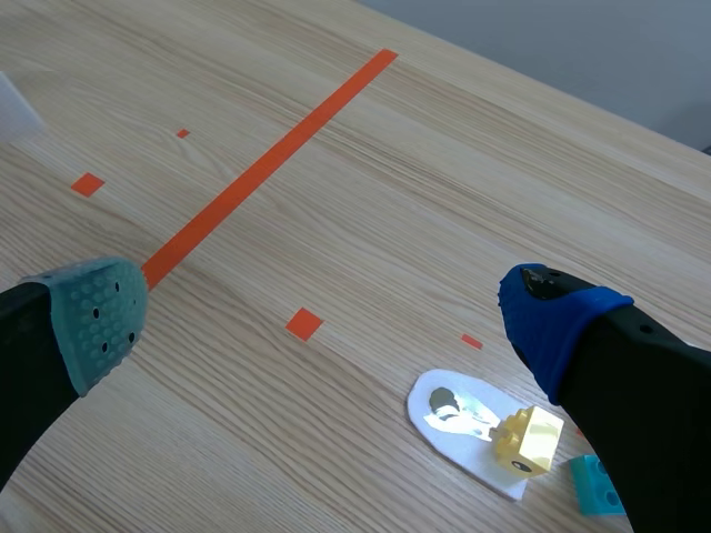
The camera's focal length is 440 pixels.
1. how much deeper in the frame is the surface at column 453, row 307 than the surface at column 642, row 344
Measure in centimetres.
Looks like 25.9 cm.
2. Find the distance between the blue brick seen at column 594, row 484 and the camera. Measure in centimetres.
Depth: 25.4 cm.
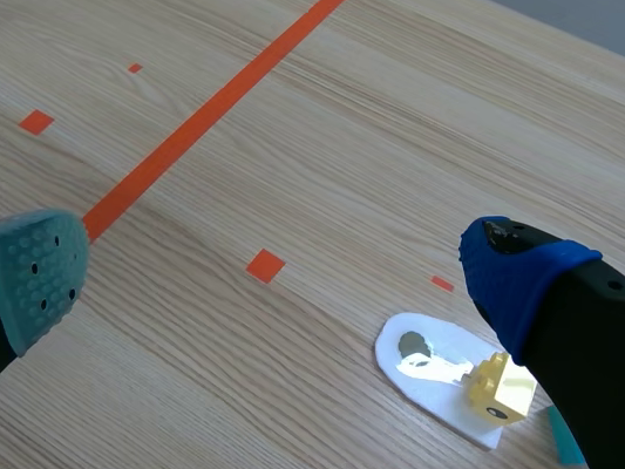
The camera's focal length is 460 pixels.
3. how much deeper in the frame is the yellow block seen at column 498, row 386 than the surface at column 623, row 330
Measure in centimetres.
Looks like 17.5 cm.
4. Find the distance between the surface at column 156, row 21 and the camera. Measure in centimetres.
Depth: 41.9 cm.
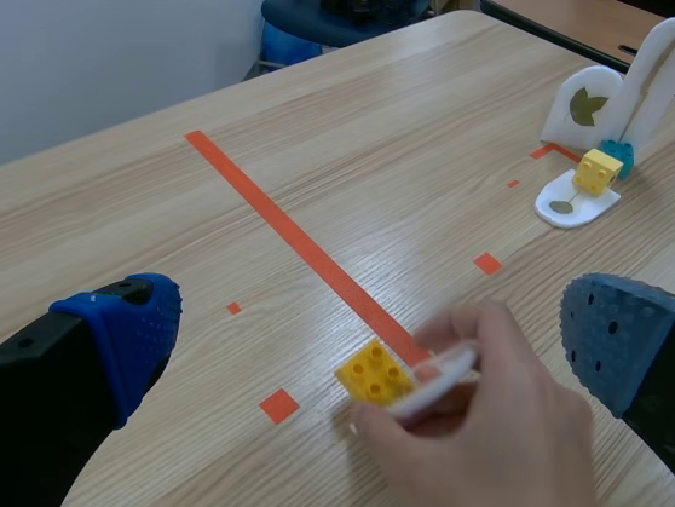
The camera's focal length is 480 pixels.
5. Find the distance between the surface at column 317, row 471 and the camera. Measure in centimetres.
Depth: 29.0 cm.
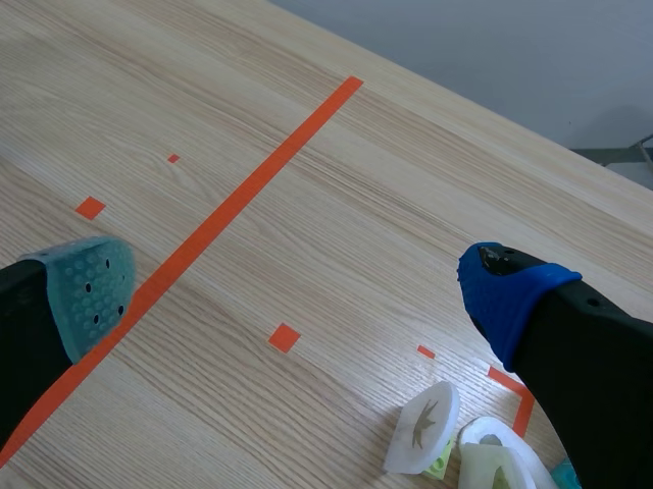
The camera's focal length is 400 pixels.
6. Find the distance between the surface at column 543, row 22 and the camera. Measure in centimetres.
Depth: 102.3 cm.
